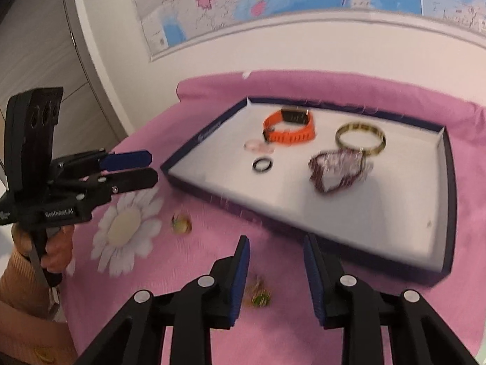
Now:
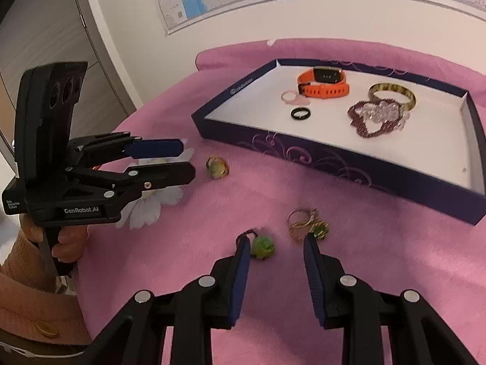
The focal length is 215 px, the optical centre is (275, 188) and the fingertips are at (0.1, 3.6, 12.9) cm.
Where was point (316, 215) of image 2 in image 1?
[261, 282]
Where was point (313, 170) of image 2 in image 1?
[265, 232]
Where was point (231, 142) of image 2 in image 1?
[194, 195]
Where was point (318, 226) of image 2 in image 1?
[261, 294]
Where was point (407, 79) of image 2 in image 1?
[379, 116]
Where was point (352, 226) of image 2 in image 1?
[295, 292]
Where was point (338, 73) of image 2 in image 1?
[305, 115]
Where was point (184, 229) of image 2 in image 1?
[153, 281]
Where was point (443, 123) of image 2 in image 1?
[414, 165]
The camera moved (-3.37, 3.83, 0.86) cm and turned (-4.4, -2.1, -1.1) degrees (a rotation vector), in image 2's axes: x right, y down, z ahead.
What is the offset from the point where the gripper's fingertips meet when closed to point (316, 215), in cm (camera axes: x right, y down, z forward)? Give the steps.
In image 1: (261, 282)
Lens distortion: small
With the camera's turn undone = (261, 282) rotated by (4.4, 2.1, 1.1) degrees = (268, 263)
Parallax in x = 268 - 316 = -48 px
Pixels from centre = 268 - 275 = -7 px
Depth = (focal length · move right - pixels from centre · move ahead) / parallax = (215 · (-3.37) - (-7) · 0.86) / (-48) = (-724.55 - (-6.02)) / (-48) = -718.53 / (-48) = 15.0 cm
Right of the camera = (x - centre x) · depth / focal length = (316 - 275) · 15.0 / 215 = 2.9 cm
Down from the camera = (y - centre y) · depth / focal length = (215 - 188) · 15.0 / 215 = 1.9 cm
Offset = (right, down, depth) - fingertips = (2.9, 1.9, 15.0) - (0.1, 3.6, 12.9) = (2.8, -1.7, 2.1) cm
Would the fingertips close on that exact spot? no
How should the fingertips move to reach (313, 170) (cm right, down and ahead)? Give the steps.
In image 1: (265, 232)
Lens distortion: small
With the camera's turn undone = (265, 232) rotated by (4.4, 2.1, 1.1) degrees = (272, 215)
Parallax in y = 215 - 170 = 45 px
Pixels from centre = 215 - 188 = 27 px
Depth = (focal length · move down - pixels from centre · move ahead) / parallax = (215 · 3.83 - 27 · 0.86) / 45 = (823.45 - 23.22) / 45 = 800.23 / 45 = 17.8 cm
Right of the camera = (x - centre x) · depth / focal length = (313 - 275) · 17.8 / 215 = 3.1 cm
Down from the camera = (y - centre y) · depth / focal length = (170 - 188) · 17.8 / 215 = -1.5 cm
Offset = (right, down, depth) - fingertips = (3.1, -1.5, 17.8) - (0.1, 3.6, 12.9) = (3.0, -5.1, 4.9) cm
Would the fingertips close on that exact spot? no
